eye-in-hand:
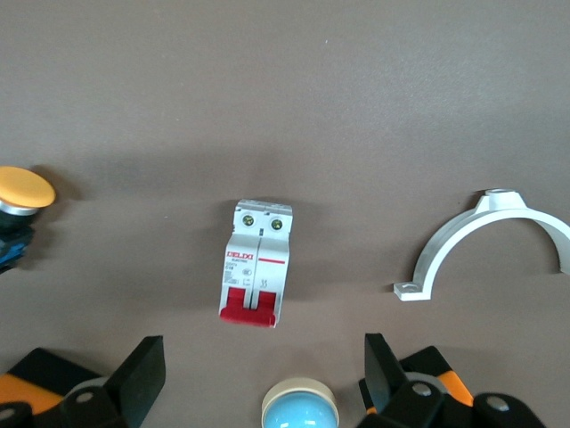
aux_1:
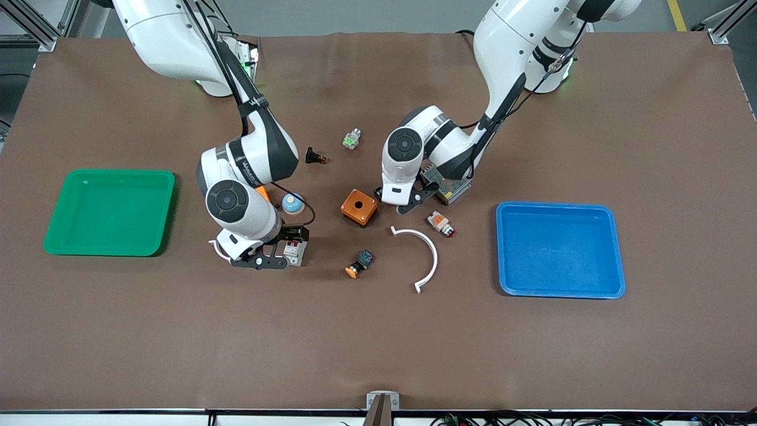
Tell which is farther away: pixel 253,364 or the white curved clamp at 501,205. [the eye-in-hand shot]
pixel 253,364
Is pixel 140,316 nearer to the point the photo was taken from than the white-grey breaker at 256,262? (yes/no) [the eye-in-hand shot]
no
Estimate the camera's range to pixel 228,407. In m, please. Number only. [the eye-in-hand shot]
0.293
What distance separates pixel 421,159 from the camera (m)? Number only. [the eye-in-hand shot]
0.246
